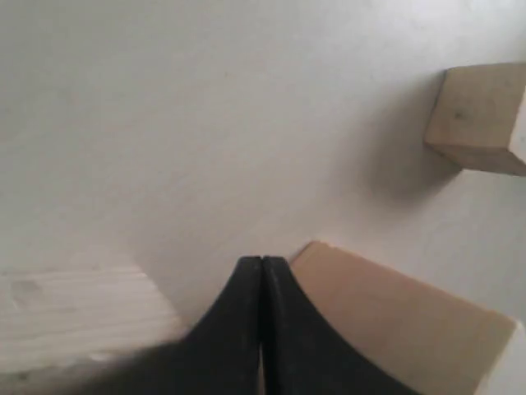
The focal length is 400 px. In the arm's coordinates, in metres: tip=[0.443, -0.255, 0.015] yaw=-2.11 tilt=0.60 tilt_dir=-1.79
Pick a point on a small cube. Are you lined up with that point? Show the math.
Small cube: at (477, 125)
Where the gripper would land if lowered vertically: (218, 254)
Gap right in the picture ≈ 0.115 m
Gap up in the picture ≈ 0.045 m
Picture right, in the arm's axes = (cos(yaw), sin(yaw)) = (cos(-2.11), sin(-2.11)) = (-0.513, -0.858)
Picture up, in the arm's axes = (-sin(yaw), cos(yaw)) = (0.858, -0.513)
Move = gap right × picture right + gap up × picture up = 0.115 × (-0.513, -0.858) + 0.045 × (0.858, -0.513) = (-0.020, -0.122) m
Goal = tip + move = (0.443, -0.255) + (-0.020, -0.122) = (0.423, -0.377) m
Distance to move = √((-0.020)² + (-0.122)²) = 0.124 m
Lined up (within 0.02 m)? 0.124 ≥ 0.02, so no
